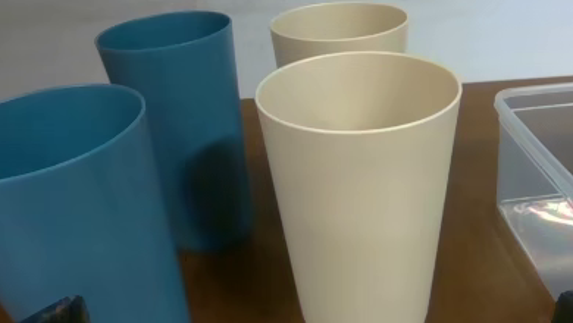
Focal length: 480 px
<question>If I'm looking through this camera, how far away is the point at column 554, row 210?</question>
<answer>~0.258 m.</answer>
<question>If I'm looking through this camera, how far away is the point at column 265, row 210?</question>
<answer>~0.421 m.</answer>
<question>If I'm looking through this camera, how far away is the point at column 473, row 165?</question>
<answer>~0.442 m.</answer>
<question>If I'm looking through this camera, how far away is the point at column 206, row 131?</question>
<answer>~0.325 m.</answer>
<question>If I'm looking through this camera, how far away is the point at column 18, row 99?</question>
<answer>~0.237 m.</answer>
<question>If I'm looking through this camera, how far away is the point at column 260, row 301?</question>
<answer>~0.333 m.</answer>
